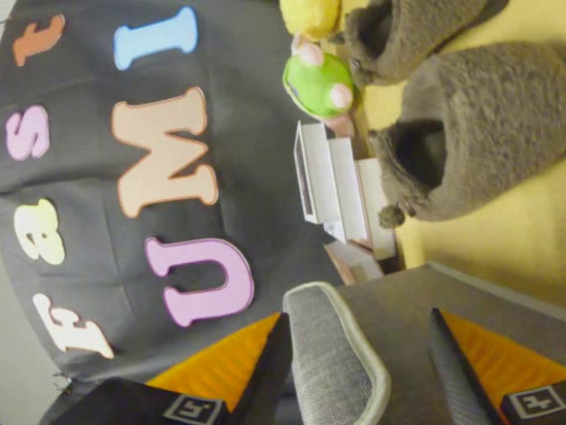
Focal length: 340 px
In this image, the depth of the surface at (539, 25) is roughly 12 cm.
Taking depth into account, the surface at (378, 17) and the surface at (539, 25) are 14 cm apart.
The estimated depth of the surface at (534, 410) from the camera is 5 cm.
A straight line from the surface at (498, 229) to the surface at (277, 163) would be 79 cm long.
